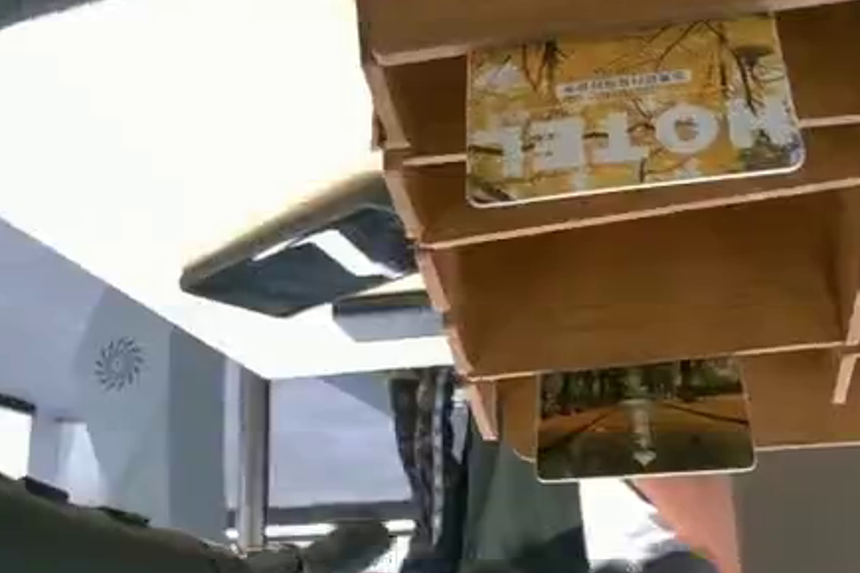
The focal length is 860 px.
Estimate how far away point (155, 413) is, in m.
1.559
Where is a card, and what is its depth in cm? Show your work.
Pixel: (643, 107)
Edges: (470, 127), (790, 91)
Size in the image = √((790 - 470)² + (127 - 91)²) = 322 px
True size ≈ 5.5 cm
Distance from the camera = focal length × true size / size in the image = 860 × 5.5 / 322 = 14.7 cm
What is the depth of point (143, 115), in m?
0.333
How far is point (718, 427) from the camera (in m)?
0.219
